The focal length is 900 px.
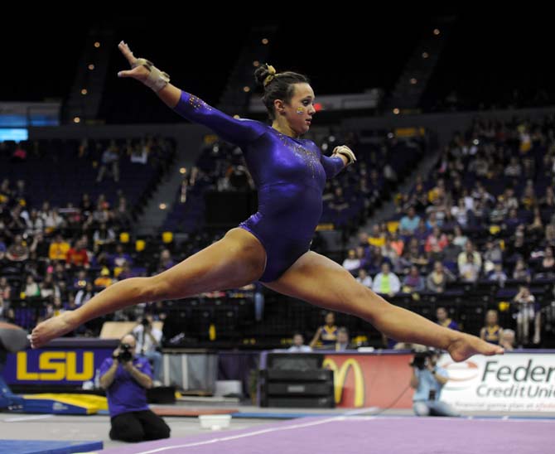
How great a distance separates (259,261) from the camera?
4520mm

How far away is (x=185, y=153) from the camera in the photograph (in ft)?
82.4

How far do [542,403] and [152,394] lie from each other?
18.9 feet

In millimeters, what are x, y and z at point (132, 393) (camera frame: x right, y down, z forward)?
(-1559, 1782, 9664)

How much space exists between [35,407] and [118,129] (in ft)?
48.2

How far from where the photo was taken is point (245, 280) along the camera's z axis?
4.54m

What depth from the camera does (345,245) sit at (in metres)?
18.9

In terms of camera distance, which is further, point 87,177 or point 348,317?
point 87,177

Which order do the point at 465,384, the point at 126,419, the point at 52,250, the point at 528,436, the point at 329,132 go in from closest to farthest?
the point at 528,436 → the point at 126,419 → the point at 465,384 → the point at 52,250 → the point at 329,132

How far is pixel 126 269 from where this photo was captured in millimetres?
17469

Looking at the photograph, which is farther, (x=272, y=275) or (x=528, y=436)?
(x=528, y=436)

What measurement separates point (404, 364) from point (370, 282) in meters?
2.55

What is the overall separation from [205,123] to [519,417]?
7966mm

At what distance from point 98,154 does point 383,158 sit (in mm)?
7925

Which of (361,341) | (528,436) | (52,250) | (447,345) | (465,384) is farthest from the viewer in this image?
(52,250)

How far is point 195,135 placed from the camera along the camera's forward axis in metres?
25.5

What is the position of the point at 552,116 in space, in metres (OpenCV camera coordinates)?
(6.46, -2.59, 21.14)

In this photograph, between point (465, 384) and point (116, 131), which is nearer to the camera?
point (465, 384)

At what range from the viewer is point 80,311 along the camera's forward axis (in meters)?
4.40

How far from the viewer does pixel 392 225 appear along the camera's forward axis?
18750 millimetres

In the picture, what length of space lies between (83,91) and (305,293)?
25063 millimetres

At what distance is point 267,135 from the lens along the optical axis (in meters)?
4.66

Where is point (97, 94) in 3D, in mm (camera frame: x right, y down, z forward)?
(-5659, -4176, 28297)
